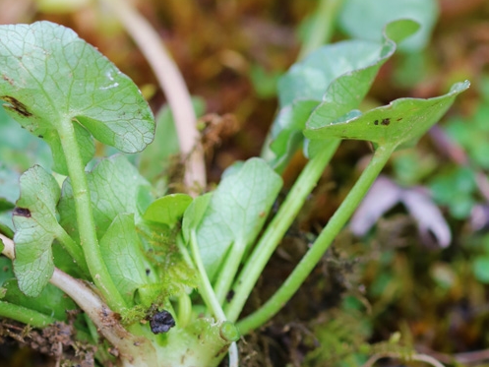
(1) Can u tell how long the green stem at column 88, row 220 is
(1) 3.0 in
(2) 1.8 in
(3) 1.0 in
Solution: 3
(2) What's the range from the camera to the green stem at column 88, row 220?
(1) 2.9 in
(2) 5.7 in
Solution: 2
